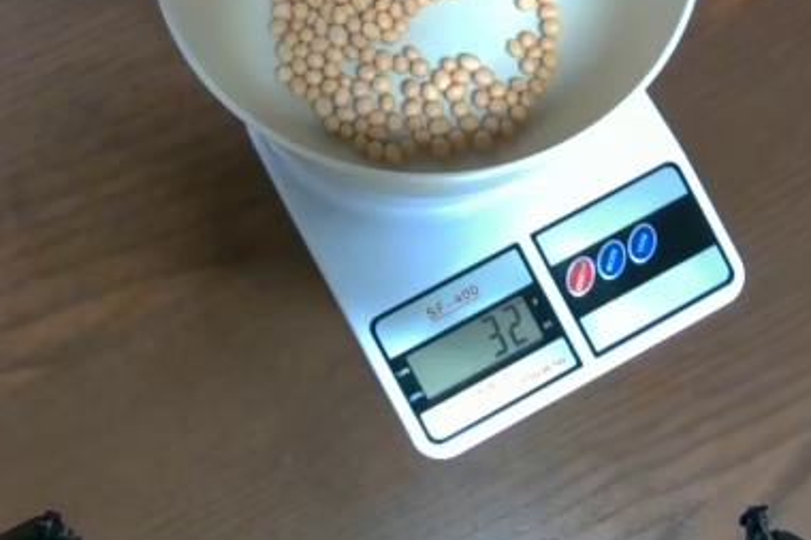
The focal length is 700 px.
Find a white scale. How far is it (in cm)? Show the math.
Position in the image: (506, 289)
Endpoints: (340, 302), (666, 129)
Size in the image = √((666 - 340)² + (302 - 129)²) = 369 px
True size ≈ 15.0 cm
Distance = focal length × true size / size in the image = 700 × 15.0 / 369 = 28.5 cm
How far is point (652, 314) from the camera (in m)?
0.277
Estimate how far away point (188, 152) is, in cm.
30.2
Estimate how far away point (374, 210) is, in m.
0.273
